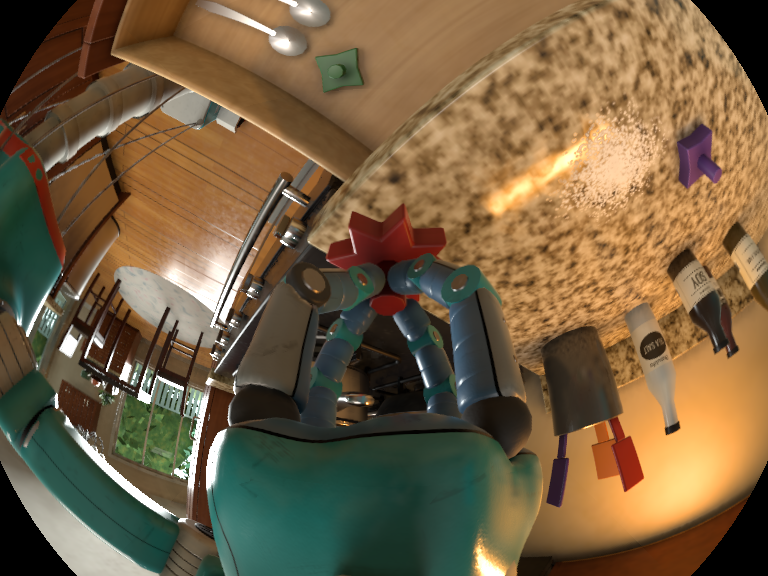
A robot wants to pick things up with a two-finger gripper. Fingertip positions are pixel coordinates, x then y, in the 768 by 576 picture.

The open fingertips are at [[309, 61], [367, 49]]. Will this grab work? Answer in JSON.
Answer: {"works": true}

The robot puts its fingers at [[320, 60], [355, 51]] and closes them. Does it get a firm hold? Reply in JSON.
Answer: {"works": false, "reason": "too_narrow"}

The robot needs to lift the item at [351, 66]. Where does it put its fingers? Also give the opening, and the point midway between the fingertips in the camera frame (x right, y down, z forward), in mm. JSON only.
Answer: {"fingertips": [[314, 69], [364, 62]], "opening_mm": 61, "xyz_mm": [-53, -263, 215]}

